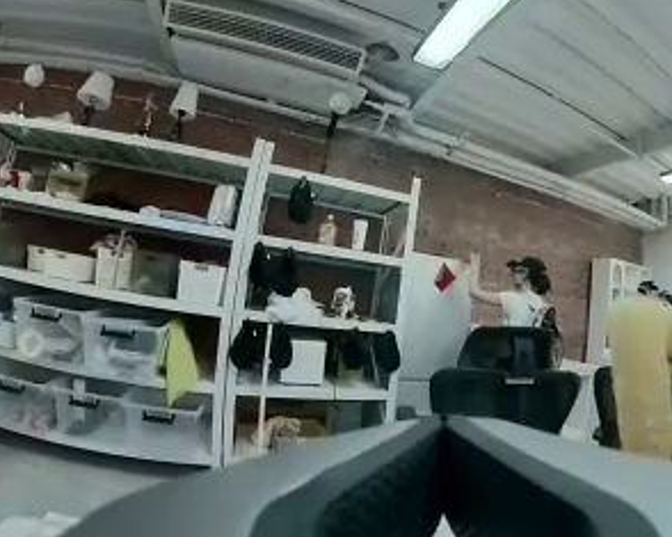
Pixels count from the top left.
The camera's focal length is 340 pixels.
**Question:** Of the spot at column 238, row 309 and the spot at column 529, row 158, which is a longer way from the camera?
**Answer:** The spot at column 529, row 158

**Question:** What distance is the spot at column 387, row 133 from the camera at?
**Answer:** Roughly 2.60m

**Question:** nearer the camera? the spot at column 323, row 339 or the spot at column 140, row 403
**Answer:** The spot at column 140, row 403

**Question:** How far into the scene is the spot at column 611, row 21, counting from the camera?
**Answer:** Roughly 1.23m

